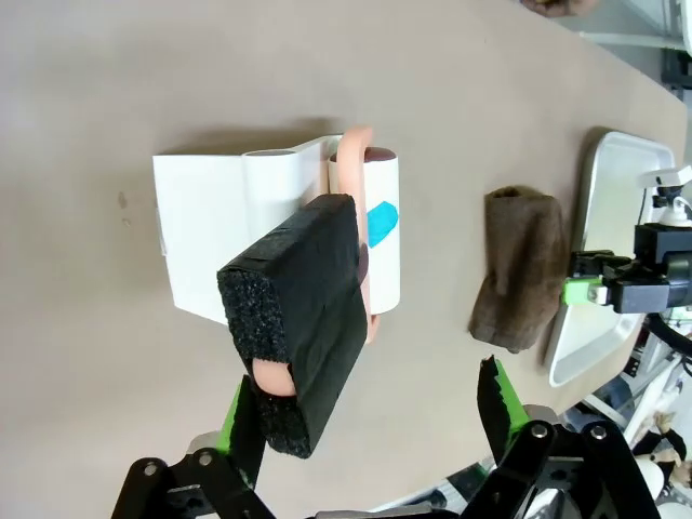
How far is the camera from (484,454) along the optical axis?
1.802 ft

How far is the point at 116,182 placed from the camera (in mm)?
203

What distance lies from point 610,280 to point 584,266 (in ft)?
0.156

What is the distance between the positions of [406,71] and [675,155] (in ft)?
2.120

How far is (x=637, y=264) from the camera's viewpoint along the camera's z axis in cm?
31.8

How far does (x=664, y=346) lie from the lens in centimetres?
155.4

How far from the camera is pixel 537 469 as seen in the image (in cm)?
7.6

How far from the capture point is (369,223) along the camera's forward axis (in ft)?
0.647

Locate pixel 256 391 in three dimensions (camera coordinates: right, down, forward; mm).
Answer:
(-32, 37, 124)

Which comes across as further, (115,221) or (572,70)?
(572,70)

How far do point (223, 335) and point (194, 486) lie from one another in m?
0.196

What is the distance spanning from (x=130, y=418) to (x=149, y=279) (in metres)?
0.122

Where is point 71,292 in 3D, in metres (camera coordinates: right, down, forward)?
(-0.186, 0.008, 0.212)

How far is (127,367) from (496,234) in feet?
1.104

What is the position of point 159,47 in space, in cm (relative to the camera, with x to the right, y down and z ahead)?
(-11.5, -13.8, 18.3)

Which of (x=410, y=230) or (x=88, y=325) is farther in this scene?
(x=410, y=230)

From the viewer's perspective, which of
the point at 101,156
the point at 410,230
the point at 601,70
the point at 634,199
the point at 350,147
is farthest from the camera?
the point at 634,199

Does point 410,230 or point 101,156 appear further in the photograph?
point 410,230

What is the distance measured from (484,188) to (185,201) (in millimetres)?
255

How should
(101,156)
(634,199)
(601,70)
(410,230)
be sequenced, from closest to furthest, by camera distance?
(101,156) → (410,230) → (601,70) → (634,199)

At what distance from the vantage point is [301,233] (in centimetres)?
12.6

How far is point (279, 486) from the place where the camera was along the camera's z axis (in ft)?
1.204

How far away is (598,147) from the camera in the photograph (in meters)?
0.365
